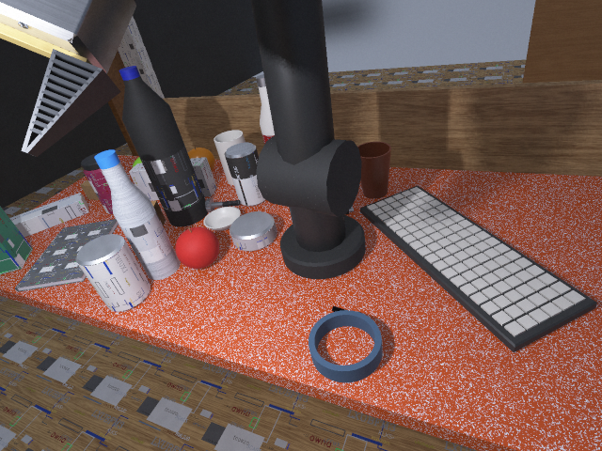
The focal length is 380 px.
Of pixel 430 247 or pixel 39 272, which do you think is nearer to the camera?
pixel 430 247

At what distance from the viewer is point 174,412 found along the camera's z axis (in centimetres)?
148.4

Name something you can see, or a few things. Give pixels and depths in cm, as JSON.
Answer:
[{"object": "cup", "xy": [374, 168], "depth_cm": 71.3}, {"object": "can", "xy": [114, 272], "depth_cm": 57.9}, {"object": "bottle", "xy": [138, 220], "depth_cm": 60.4}]

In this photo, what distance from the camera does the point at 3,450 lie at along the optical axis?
58.22 inches

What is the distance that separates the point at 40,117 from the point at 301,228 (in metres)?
0.40

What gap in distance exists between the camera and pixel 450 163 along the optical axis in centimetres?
91.9

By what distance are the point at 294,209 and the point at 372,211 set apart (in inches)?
7.38

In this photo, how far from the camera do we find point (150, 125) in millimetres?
676

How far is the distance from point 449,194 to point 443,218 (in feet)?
0.34

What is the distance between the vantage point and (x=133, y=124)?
67.3cm

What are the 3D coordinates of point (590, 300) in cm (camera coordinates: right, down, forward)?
(35.9, 9.3, 47.3)

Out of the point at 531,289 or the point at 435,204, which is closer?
the point at 531,289

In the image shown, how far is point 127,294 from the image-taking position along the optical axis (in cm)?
60.6

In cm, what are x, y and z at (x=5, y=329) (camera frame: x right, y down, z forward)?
(-158.6, 55.7, 204.5)

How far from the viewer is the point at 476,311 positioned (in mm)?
490

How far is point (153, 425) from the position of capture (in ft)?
4.77

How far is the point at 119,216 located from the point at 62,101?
40.0 centimetres

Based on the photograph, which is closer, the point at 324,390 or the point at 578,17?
the point at 324,390
